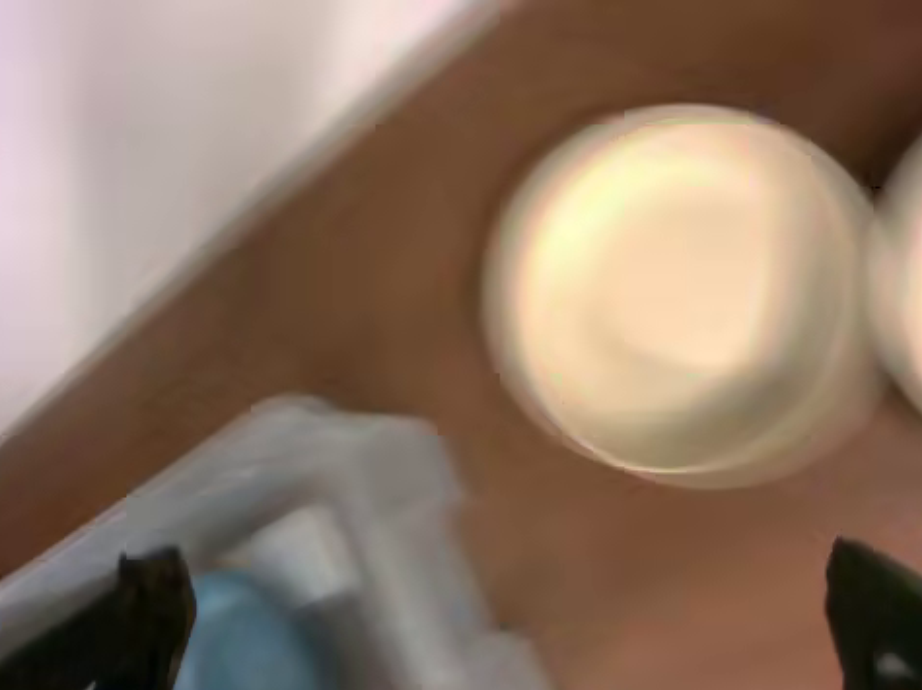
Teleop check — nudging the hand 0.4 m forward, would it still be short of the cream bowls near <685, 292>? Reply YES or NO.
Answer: NO
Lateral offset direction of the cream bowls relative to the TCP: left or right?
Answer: Right
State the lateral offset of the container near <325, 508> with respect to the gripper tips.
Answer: 0.139 m left
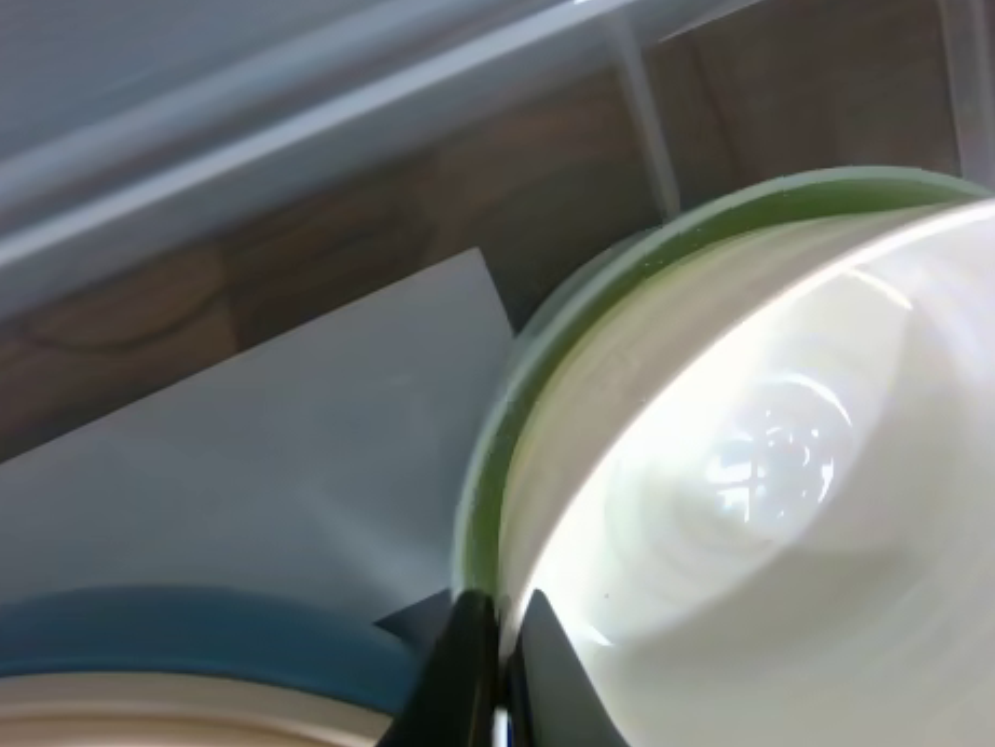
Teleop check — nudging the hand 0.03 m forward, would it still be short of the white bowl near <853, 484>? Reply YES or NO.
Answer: YES
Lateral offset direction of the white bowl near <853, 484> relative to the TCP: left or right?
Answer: Right
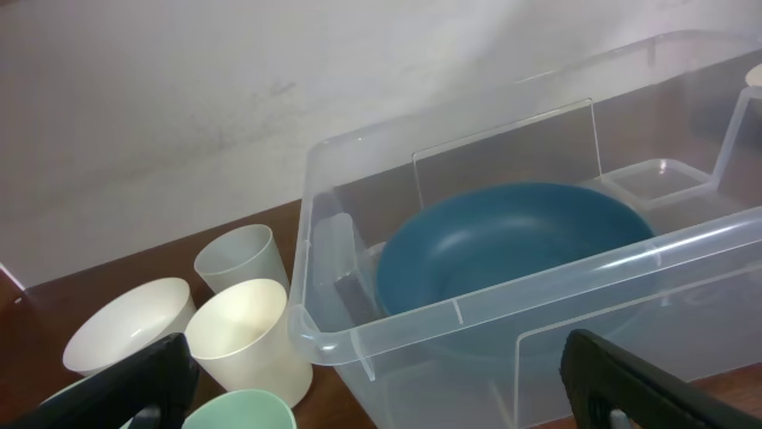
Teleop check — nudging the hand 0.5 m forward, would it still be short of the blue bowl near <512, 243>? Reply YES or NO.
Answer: NO
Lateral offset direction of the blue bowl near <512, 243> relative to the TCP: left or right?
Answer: Right
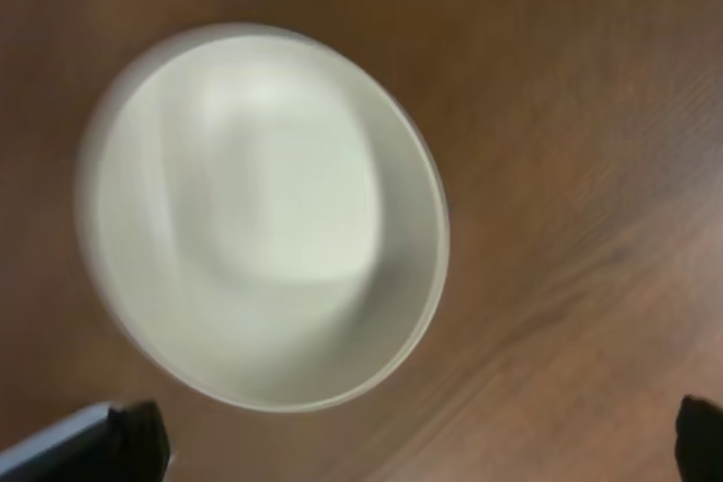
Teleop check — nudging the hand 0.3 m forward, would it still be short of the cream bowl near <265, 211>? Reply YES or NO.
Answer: NO
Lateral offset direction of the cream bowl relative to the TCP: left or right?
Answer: Left
